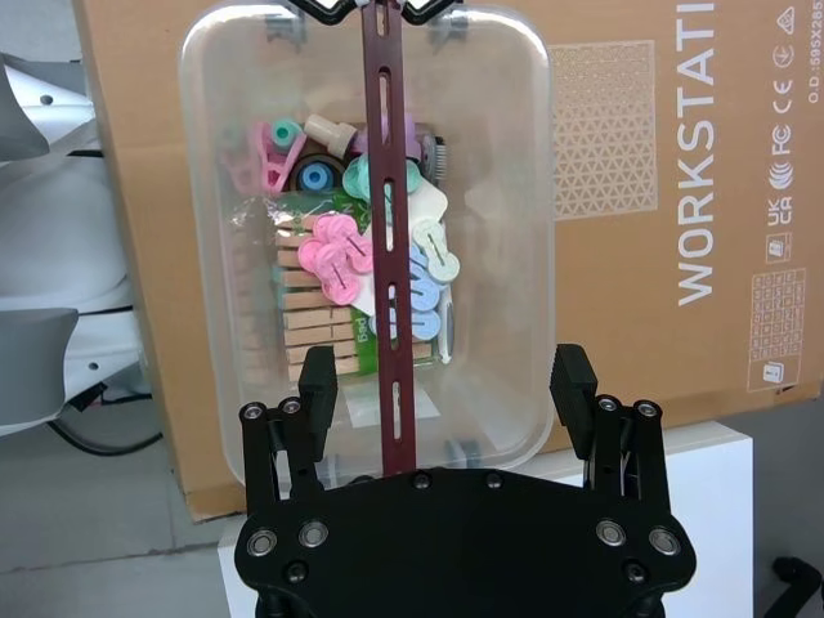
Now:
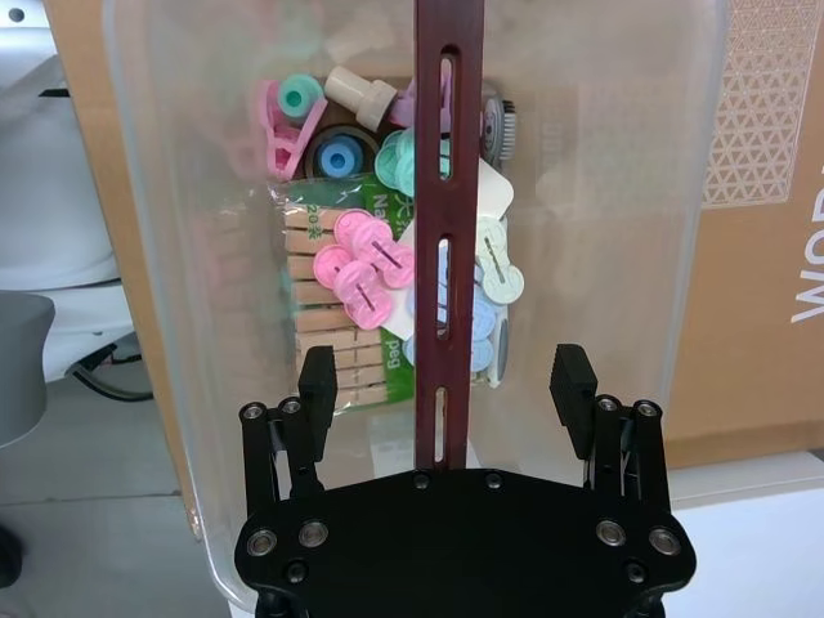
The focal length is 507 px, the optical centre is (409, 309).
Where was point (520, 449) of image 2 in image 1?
[468, 400]
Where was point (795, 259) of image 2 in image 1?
[672, 254]
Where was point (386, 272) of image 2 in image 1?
[354, 257]
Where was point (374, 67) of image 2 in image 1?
[339, 115]
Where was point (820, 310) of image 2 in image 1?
[700, 295]
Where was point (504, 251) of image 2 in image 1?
[443, 243]
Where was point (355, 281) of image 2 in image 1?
[331, 260]
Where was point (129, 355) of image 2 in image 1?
[117, 398]
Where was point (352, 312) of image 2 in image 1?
[328, 288]
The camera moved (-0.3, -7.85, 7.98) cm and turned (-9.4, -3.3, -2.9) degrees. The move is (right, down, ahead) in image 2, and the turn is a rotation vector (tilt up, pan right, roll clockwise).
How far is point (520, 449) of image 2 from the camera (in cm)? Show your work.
Same point in image 1: (468, 400)
Lens distortion: small
Corrected for the turn = (468, 400) rotated by (9.4, 3.3, 2.9) degrees = (494, 320)
Parallax in y = 320 - 449 = -129 px
Pixels from centre = 320 - 309 = 11 px
Depth = (focal length × move down - pixels from centre × move ahead) / parallax = (507 × (-7.85) - 11 × 7.98) / (-129) = (-3979.95 - 87.78) / (-129) = -4067.73 / (-129) = 31.5 cm
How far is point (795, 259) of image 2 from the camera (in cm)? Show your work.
Same point in image 1: (672, 254)
Lens distortion: small
Corrected for the turn = (672, 254) rotated by (9.4, 3.3, 2.9) degrees = (724, 179)
Parallax in y = 179 - 259 = -80 px
Pixels from centre = 179 - 309 = -130 px
Depth = (focal length × move down - pixels from centre × move ahead) / parallax = (507 × (-7.85) - (-130) × 7.98) / (-80) = (-3979.95 - (-1037.4)) / (-80) = -2942.55 / (-80) = 36.8 cm
